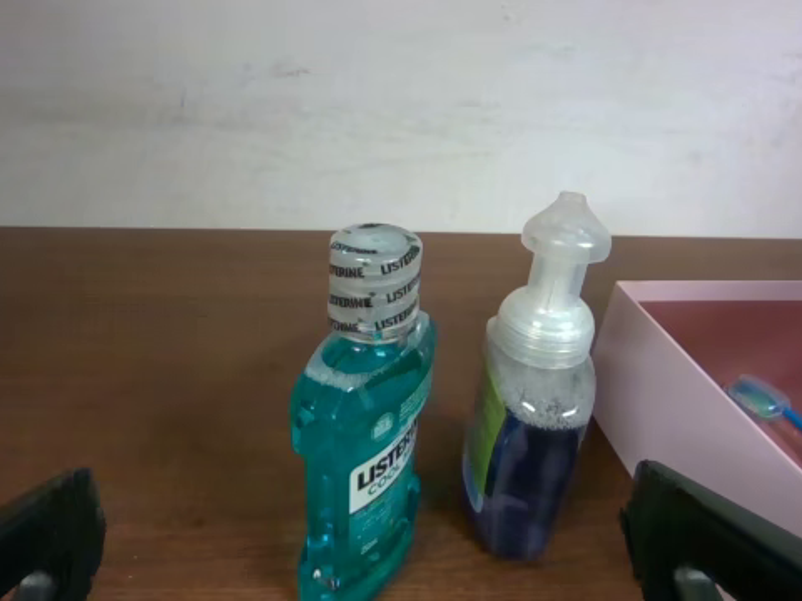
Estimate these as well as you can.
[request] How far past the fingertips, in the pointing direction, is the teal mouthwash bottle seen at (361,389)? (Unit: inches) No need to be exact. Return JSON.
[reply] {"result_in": 3}
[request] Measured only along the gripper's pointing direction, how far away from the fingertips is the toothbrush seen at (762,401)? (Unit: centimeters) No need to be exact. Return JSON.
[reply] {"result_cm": 24}
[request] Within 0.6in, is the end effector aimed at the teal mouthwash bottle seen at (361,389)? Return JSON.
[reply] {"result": false}
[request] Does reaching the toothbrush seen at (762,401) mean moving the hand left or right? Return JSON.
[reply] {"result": "right"}
